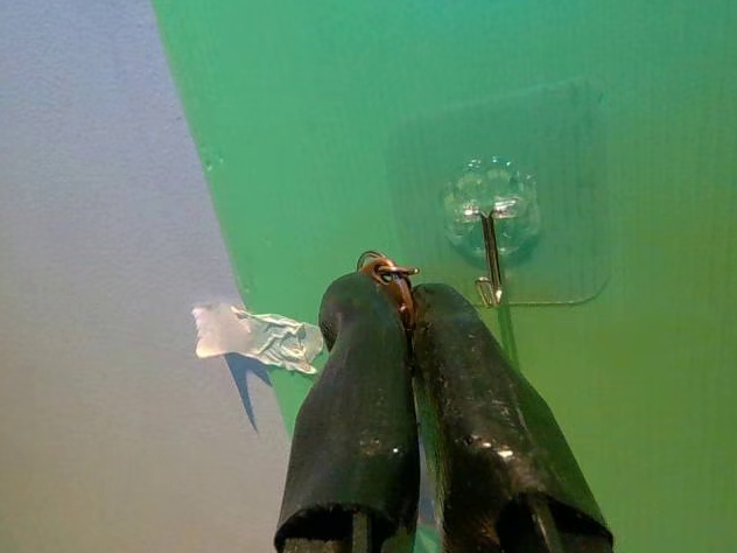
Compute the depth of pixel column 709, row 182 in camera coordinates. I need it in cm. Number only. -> 10.6
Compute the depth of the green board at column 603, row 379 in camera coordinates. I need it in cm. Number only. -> 13.5
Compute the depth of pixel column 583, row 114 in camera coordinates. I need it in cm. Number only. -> 11.0
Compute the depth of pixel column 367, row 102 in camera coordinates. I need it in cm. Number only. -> 13.1
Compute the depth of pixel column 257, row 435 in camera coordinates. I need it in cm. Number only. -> 22.7
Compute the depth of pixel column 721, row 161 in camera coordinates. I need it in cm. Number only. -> 10.4
